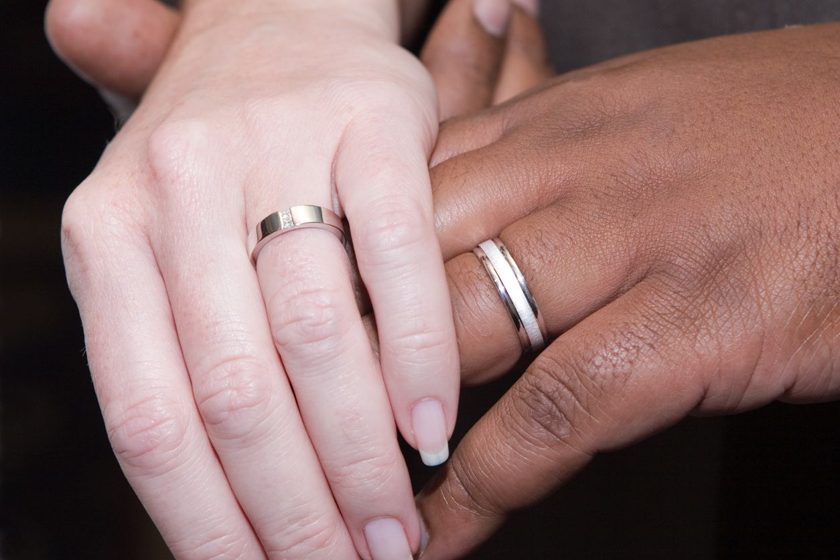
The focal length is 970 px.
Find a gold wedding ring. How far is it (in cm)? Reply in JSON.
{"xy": [296, 222], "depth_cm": 17.7}
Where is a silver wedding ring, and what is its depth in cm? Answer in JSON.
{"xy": [514, 294], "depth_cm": 18.5}
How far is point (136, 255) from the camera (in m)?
0.19
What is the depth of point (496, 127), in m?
0.22
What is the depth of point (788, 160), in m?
0.18
